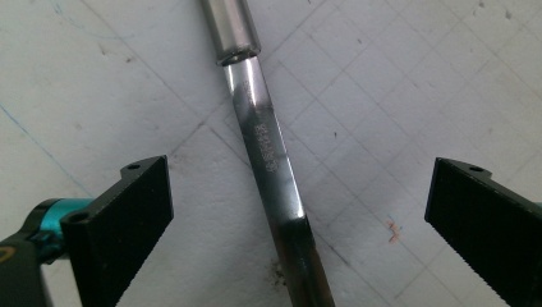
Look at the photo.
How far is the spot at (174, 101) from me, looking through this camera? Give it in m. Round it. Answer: 0.14 meters
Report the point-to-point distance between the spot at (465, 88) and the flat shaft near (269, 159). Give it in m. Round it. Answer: 0.10 meters
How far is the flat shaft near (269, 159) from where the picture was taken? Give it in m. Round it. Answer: 0.13 meters
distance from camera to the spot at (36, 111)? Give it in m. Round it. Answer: 0.14 meters
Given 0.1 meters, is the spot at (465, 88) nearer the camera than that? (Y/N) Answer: N
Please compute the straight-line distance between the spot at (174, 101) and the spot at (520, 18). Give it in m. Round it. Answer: 0.18 meters
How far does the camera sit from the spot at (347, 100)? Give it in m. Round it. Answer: 0.14 meters
